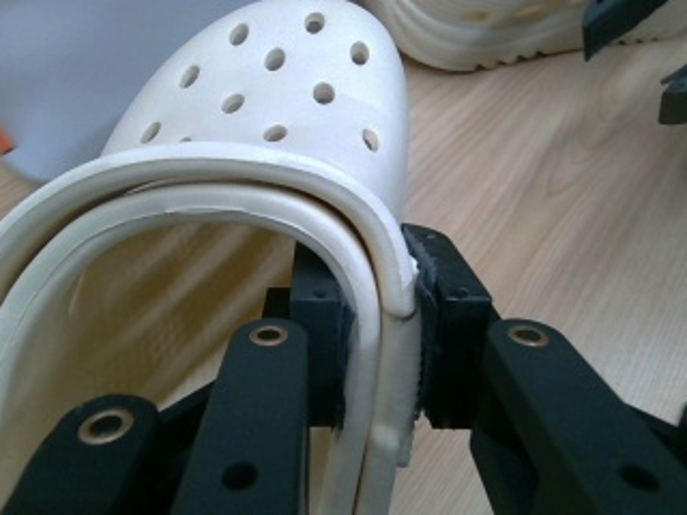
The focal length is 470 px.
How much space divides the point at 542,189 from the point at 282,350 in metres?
0.22

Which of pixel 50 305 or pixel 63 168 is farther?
pixel 63 168

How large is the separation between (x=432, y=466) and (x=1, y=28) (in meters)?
0.28

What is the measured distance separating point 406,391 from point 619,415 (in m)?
0.04

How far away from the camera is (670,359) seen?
0.23 metres

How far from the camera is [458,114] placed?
0.26 m

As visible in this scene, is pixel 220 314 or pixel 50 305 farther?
pixel 220 314

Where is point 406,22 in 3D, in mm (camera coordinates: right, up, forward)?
(33, 124, 247)

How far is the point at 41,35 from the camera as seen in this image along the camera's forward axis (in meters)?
0.22

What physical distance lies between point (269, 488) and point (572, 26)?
0.32 meters

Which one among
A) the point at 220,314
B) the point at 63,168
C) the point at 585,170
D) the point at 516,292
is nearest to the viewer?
the point at 220,314

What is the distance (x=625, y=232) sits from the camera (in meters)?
0.25

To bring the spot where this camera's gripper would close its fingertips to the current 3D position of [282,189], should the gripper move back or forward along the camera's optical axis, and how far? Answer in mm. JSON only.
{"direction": "back", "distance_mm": 28}

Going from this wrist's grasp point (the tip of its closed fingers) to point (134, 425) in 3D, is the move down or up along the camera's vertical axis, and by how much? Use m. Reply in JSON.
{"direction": "down", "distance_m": 0.019}

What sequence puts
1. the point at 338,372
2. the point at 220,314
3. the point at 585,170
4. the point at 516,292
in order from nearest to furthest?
the point at 338,372 < the point at 220,314 < the point at 516,292 < the point at 585,170

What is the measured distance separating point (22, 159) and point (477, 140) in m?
0.22

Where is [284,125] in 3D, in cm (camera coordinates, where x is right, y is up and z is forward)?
(-1.4, 3.2, 11.2)

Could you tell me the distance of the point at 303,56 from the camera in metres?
0.14

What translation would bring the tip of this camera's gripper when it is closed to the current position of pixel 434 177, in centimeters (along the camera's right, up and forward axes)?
(4.2, 4.3, 13.0)

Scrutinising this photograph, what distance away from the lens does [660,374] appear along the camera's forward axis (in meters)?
0.22

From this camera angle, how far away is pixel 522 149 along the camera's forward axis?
26.3 cm

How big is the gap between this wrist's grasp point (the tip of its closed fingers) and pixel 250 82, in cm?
6.2

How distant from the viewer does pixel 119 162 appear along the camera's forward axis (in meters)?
0.08

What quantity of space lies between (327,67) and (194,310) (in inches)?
3.69

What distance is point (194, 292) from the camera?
0.17 metres

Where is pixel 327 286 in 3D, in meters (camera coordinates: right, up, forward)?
(-0.003, -0.005, 0.083)

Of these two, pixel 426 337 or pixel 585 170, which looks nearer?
pixel 426 337
